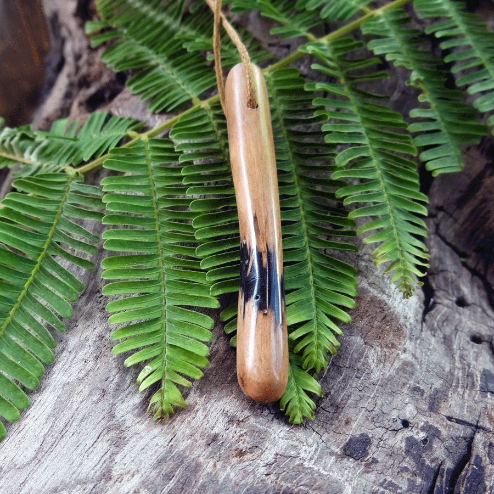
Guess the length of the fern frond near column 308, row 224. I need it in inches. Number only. 3.0
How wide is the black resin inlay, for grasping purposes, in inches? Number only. 0.4
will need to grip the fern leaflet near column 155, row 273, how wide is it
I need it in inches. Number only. 0.9
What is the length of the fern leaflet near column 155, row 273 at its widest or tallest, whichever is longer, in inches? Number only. 2.6
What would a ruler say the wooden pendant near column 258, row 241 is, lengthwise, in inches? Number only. 3.1
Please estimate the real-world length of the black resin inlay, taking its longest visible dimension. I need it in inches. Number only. 0.8
